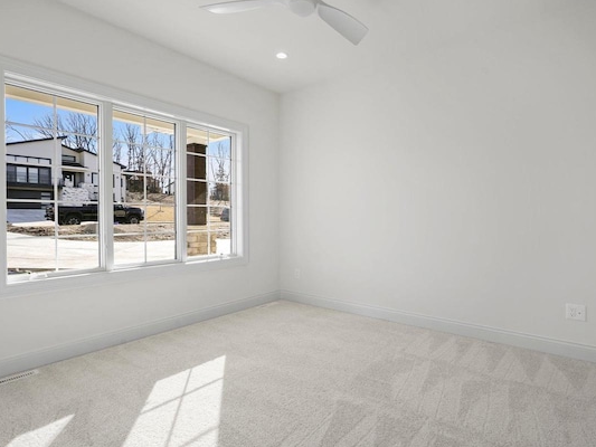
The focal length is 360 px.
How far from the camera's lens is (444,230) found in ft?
11.2

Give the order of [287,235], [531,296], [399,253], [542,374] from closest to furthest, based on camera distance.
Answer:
[542,374] < [531,296] < [399,253] < [287,235]

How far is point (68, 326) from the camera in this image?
2.92 meters

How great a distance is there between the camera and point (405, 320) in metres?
3.68

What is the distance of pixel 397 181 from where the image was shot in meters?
3.73

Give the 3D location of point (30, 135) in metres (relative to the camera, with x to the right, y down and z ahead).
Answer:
(-1.99, -0.66, 2.83)

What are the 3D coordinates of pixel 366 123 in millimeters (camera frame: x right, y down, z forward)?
(753, -1098, 3960)

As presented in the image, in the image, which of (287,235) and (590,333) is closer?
(590,333)

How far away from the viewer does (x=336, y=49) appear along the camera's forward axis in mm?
3492

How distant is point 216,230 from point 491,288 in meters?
2.90

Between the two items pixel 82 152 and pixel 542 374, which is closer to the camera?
pixel 542 374

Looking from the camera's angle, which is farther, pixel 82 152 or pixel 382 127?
pixel 382 127

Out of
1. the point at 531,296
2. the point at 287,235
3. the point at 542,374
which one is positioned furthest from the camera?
the point at 287,235

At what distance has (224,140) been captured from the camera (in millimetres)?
4298

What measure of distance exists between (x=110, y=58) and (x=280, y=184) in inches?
90.7

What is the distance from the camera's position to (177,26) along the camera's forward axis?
3124 millimetres

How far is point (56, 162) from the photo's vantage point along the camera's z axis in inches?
116

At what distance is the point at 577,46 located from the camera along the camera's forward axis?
2689 mm

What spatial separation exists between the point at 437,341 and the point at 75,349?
2.99m

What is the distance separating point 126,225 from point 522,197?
137 inches

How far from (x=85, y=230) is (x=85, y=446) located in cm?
183

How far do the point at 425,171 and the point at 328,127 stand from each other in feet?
4.38

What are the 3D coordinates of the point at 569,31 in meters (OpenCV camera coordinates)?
(2.11, -1.49, 2.72)
